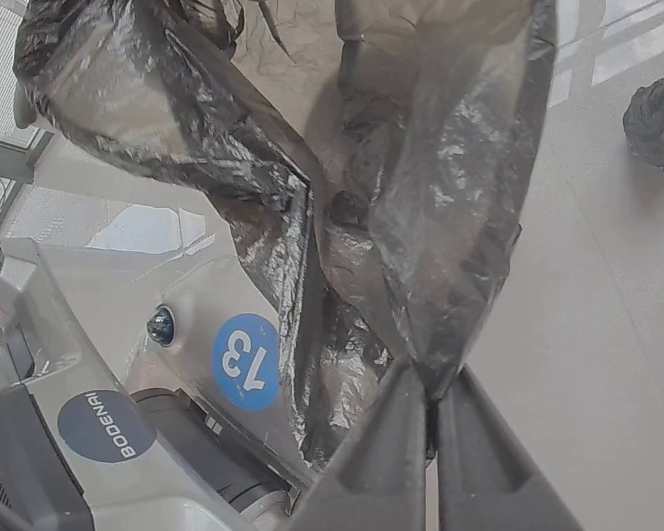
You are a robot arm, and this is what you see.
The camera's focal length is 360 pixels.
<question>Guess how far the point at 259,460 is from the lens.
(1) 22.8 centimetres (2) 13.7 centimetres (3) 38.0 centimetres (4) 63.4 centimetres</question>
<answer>(3) 38.0 centimetres</answer>
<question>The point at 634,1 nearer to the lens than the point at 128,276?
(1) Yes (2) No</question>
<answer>(1) Yes</answer>
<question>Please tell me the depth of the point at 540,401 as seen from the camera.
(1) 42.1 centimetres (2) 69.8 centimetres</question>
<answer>(1) 42.1 centimetres</answer>
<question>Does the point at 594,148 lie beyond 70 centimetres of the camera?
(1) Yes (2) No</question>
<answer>(2) No</answer>
